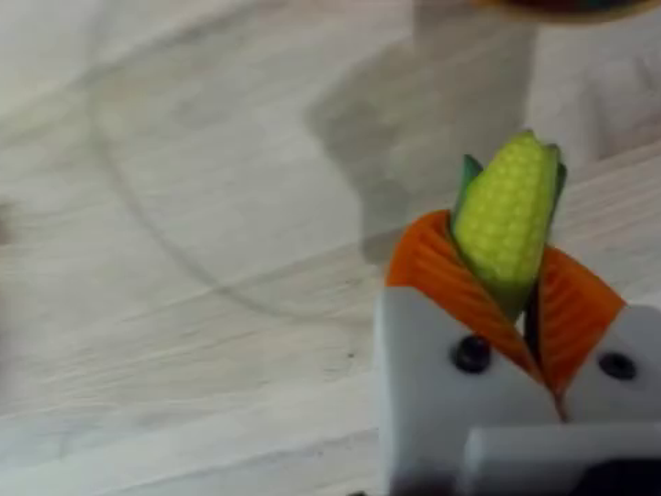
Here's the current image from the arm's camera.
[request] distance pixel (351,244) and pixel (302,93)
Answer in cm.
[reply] 8.8 centimetres.
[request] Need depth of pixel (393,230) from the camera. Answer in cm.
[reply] 28.5 centimetres.
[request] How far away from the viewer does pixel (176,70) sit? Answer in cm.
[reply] 27.4 centimetres.
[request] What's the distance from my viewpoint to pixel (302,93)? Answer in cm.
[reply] 26.9 centimetres.
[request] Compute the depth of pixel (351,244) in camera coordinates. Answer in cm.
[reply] 29.1 centimetres.
